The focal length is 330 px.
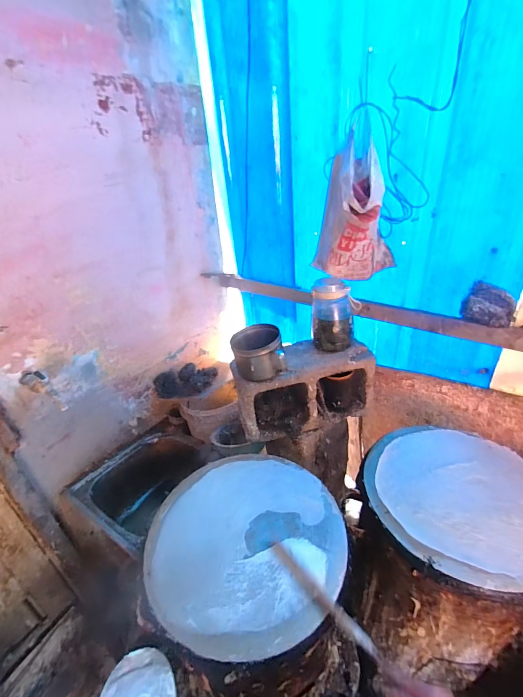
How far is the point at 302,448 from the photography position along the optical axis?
935 mm

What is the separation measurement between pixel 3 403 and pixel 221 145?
39.86 inches

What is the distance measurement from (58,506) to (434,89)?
1.434 meters

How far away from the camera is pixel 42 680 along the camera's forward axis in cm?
105.0

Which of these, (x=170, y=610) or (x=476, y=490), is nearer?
(x=170, y=610)

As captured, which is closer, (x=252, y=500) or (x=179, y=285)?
(x=252, y=500)

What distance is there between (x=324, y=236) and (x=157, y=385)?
758 millimetres

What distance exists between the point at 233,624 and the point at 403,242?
2.959ft

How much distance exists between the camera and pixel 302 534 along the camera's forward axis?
0.621 meters

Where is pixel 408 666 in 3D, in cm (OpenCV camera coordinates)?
(35.6, 76.9, 79.9)

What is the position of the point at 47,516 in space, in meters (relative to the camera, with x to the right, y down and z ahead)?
(-0.618, 0.485, 0.948)

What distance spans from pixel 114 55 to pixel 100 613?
1732 mm

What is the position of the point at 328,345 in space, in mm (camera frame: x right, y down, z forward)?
(183, -6, 913)

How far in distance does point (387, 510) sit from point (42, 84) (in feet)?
3.849

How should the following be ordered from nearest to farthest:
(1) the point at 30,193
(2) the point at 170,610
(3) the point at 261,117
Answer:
(2) the point at 170,610, (1) the point at 30,193, (3) the point at 261,117

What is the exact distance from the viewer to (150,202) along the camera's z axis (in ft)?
3.307

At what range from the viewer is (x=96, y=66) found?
816mm

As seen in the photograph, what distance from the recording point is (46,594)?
3.881 feet

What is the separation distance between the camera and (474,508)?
0.656 metres

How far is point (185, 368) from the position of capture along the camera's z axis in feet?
4.123

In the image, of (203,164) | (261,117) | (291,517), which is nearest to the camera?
(291,517)

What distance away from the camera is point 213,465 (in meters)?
0.783

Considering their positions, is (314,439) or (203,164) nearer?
(314,439)
